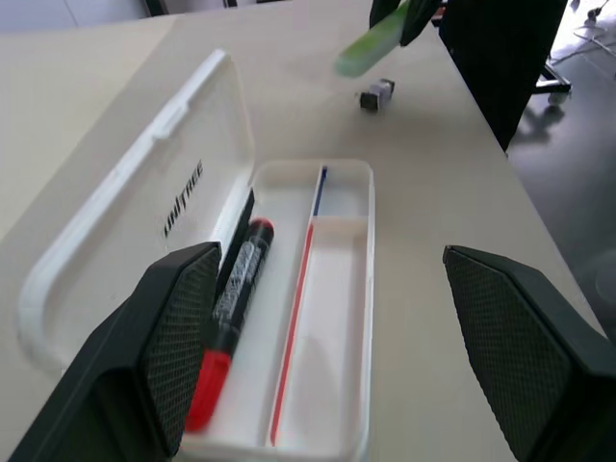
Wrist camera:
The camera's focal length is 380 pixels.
How far is the red marker at pixel column 231, row 313 from me, looking through this camera?
Roughly 171 millimeters.
how much further back is the surface at column 411, row 31 compared to the surface at column 153, row 166
Around 104 millimeters deeper.
Give me the range from the camera to the surface at column 326, row 96.
348 millimeters from the camera.
What depth does the camera see the surface at column 268, row 301 at?
Estimated at 195 millimeters.
